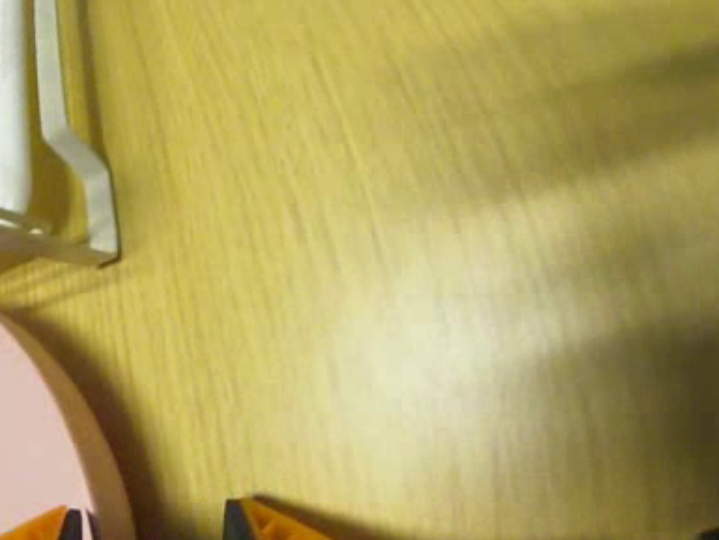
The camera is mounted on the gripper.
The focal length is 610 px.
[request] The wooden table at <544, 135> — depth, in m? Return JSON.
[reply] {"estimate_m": 0.146}
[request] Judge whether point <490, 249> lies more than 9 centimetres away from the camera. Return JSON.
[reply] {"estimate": true}
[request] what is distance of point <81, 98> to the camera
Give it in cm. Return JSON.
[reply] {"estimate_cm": 20.6}
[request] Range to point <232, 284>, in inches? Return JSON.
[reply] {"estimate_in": 6.7}
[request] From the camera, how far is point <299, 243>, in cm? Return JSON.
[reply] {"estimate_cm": 16.5}
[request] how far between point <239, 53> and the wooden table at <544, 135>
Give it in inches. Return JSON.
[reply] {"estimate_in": 4.0}
